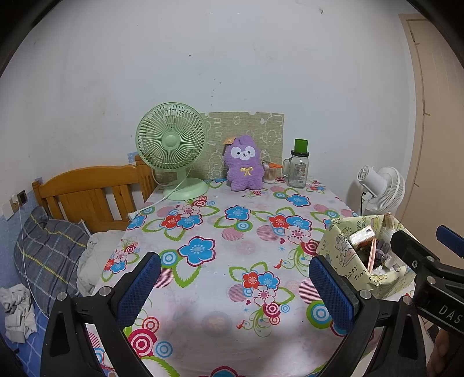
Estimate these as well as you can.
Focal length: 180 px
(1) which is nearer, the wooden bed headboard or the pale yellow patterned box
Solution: The pale yellow patterned box.
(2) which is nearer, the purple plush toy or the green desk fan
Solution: The green desk fan.
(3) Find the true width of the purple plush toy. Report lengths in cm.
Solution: 12.3 cm.
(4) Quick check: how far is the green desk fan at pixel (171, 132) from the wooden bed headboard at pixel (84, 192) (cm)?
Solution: 63.9 cm.
